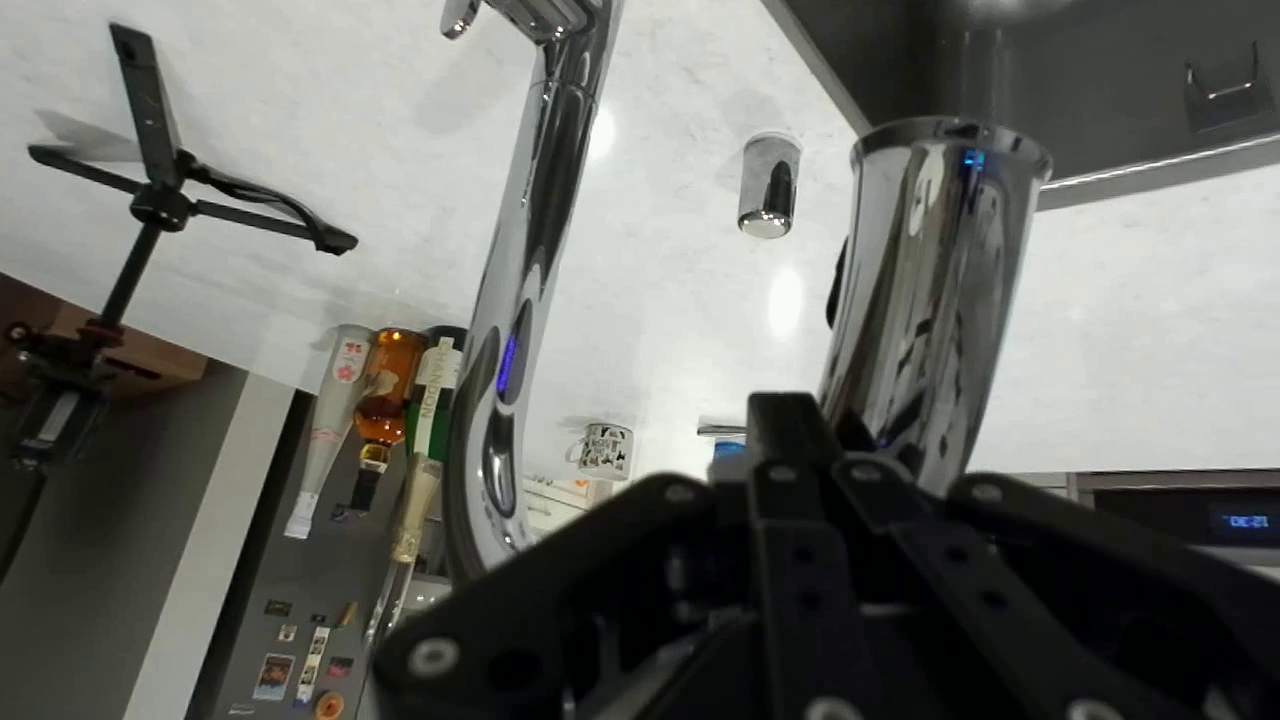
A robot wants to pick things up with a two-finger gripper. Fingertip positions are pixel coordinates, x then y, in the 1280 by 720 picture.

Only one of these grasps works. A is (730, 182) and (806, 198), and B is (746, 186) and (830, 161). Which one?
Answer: A

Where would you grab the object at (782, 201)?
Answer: [[728, 189], [809, 193]]

